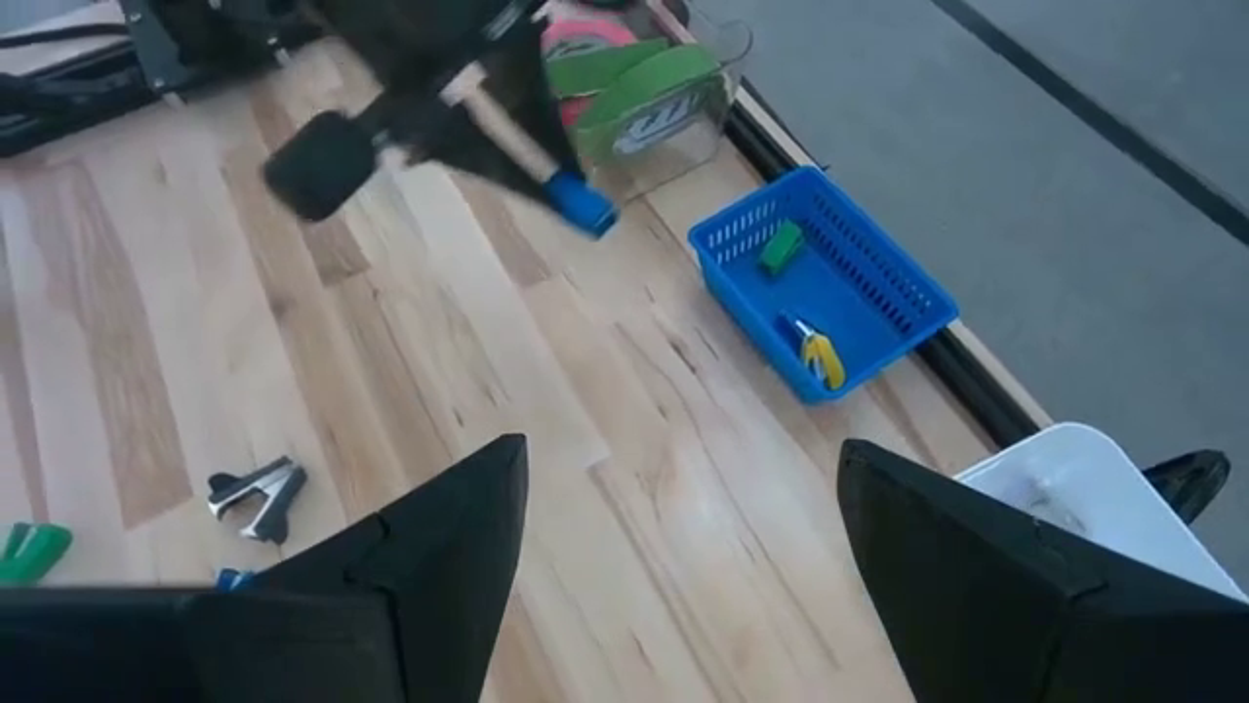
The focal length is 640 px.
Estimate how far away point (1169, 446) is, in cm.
128.8
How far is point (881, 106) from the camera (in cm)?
174.0
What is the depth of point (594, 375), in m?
0.459
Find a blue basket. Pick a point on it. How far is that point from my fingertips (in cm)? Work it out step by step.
Where the fingertips would meet: pixel (687, 462), depth: about 10.9 cm
Blue basket: pixel (851, 284), depth: about 47.4 cm
Ahead = object depth - fingertip depth = 47.4 - 10.9 = 36.5 cm
Right of the fingertips: about 15.8 cm
Down from the fingertips: about -7.1 cm
Total distance = sqrt(ahead^2 + right^2 + down^2) = sqrt(36.5^2 + 15.8^2 + (-7.1)^2) = 40.4 cm
